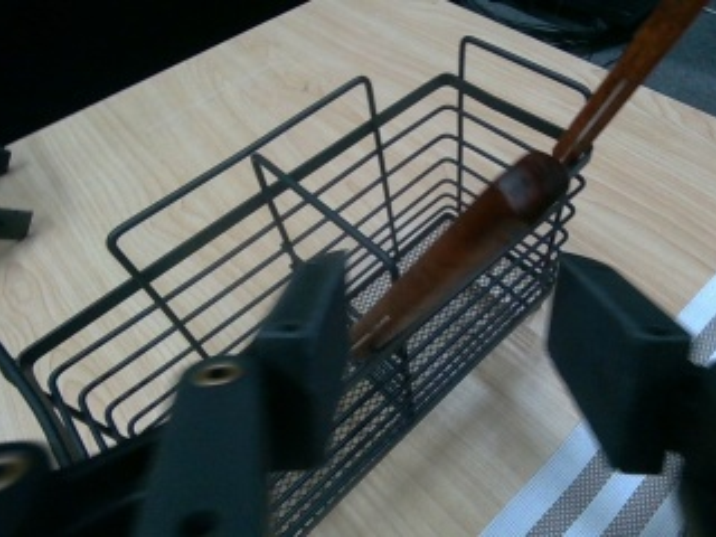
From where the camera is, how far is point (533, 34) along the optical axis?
4.750ft

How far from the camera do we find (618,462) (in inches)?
2.94

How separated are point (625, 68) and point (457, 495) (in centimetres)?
19.7

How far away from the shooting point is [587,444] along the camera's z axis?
0.235 metres

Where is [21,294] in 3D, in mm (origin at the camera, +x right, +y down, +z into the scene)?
(-233, 18, 359)

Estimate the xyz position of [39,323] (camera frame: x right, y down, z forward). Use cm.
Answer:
(-21.0, 3.6, 34.1)

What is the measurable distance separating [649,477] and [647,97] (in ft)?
1.013

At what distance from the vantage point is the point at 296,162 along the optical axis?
0.398m

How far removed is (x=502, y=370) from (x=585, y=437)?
0.054 meters

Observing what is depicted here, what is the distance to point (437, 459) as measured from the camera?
244mm

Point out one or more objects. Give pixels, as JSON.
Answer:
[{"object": "dark brown wooden utensil", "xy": [466, 253]}, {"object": "wire basket", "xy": [265, 258]}]

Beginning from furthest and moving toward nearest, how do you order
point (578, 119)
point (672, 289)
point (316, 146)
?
point (316, 146) → point (672, 289) → point (578, 119)

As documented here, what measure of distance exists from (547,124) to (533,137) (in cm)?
20.0

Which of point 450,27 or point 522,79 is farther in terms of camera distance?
point 450,27

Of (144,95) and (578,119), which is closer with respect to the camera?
(578,119)

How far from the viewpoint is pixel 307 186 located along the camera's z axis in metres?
0.381

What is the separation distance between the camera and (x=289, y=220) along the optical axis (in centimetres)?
36.1

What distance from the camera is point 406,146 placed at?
1.285 feet
